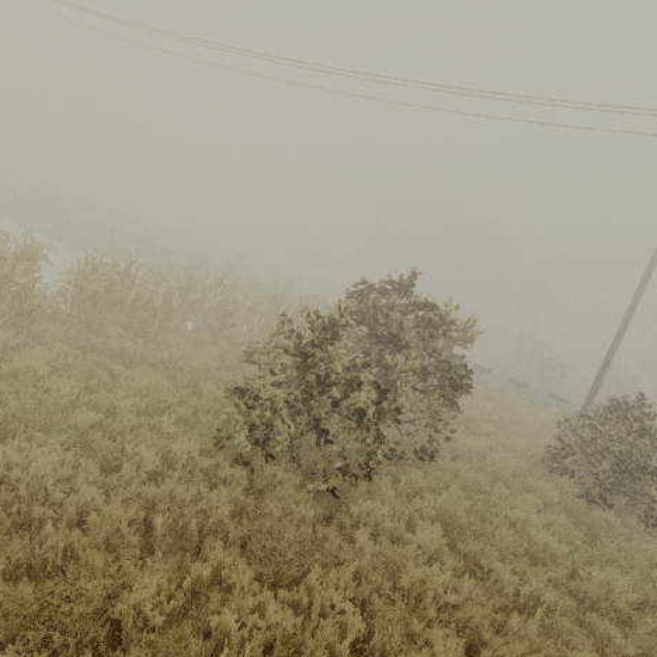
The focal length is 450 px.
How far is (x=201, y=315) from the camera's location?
13.8 m

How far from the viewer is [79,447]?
6045mm

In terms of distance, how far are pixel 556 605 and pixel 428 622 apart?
2.39 m

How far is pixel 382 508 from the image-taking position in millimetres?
6504

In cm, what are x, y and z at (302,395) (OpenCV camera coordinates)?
(-40, 102, 696)

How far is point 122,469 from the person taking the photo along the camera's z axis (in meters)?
5.58

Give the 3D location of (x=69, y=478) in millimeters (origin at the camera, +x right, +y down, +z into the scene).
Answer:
(-3047, 1753, 5283)

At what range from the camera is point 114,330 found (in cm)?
1015

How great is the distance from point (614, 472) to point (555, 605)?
227 inches

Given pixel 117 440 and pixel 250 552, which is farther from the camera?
pixel 117 440

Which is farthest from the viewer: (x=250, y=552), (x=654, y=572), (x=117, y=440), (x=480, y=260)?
(x=480, y=260)

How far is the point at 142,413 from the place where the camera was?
737cm

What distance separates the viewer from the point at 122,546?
442 centimetres

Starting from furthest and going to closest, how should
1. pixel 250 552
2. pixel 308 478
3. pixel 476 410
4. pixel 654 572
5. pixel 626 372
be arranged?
pixel 626 372 > pixel 476 410 > pixel 654 572 > pixel 308 478 > pixel 250 552

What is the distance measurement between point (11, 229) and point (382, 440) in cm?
2696

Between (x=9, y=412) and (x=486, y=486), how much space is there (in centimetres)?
824

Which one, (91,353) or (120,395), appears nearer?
(120,395)

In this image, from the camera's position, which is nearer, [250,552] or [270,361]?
[250,552]
